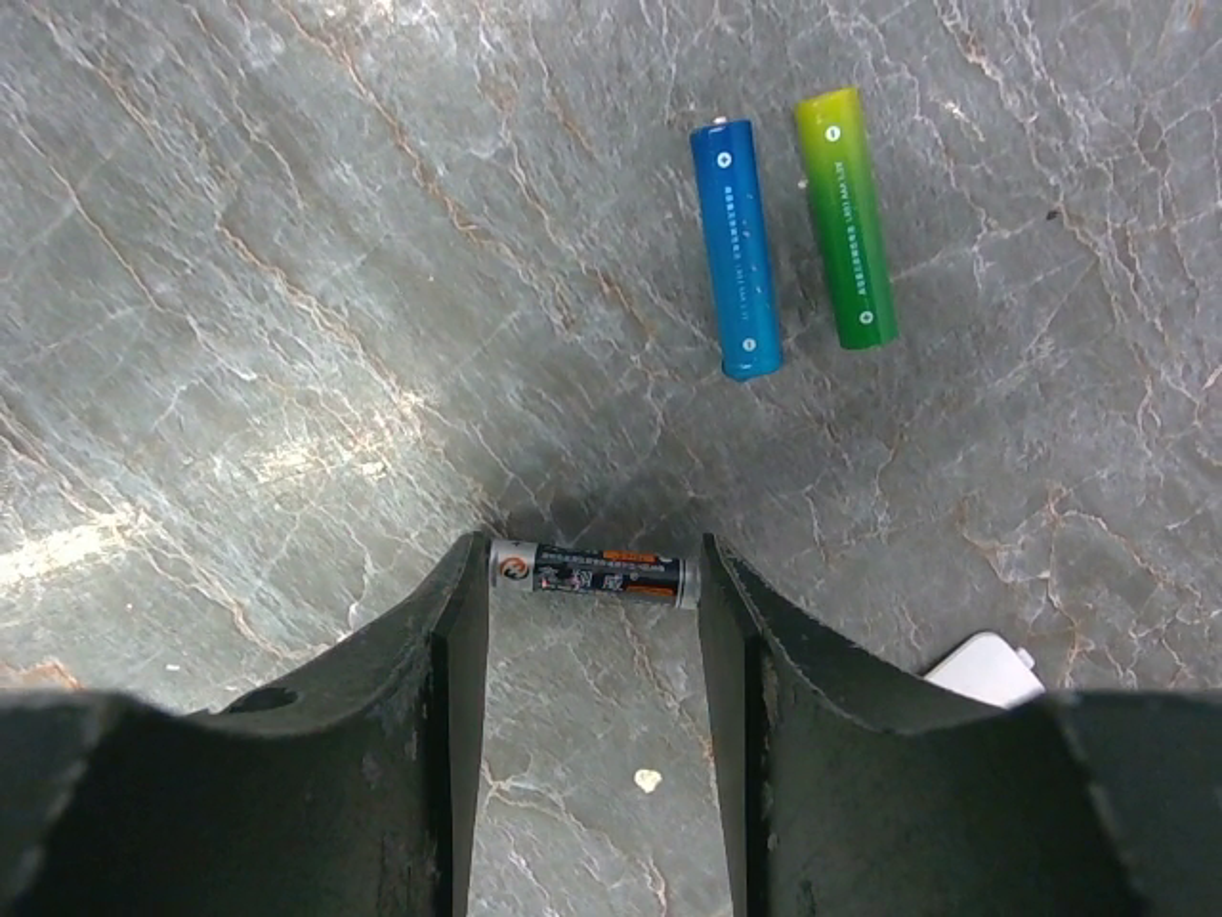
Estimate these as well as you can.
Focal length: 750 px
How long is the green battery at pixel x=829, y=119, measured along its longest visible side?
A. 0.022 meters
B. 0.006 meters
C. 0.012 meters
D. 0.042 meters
D
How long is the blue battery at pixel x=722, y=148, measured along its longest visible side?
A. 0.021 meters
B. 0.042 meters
B
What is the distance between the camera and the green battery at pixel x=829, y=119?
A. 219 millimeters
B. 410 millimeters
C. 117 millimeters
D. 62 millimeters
C
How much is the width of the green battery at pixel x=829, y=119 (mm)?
10 millimeters
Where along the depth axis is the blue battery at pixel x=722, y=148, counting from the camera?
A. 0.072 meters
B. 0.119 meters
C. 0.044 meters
B
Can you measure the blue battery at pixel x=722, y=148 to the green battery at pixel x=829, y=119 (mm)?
17 millimeters
